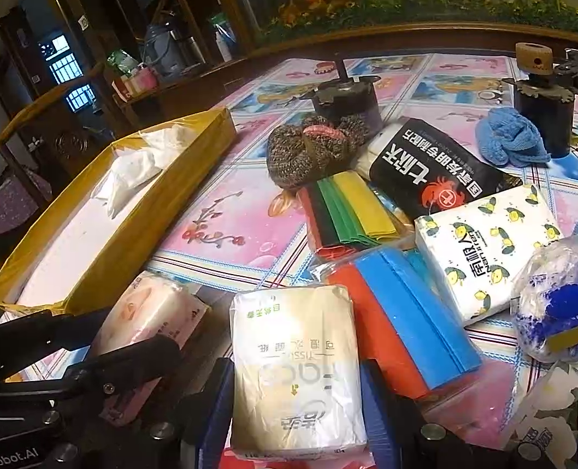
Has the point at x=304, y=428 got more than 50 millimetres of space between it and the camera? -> yes
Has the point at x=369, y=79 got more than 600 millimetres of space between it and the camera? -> no
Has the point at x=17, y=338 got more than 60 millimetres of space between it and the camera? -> yes
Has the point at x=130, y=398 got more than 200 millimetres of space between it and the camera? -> no
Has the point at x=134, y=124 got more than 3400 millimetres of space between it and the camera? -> no
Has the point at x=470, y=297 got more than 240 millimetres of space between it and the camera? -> no
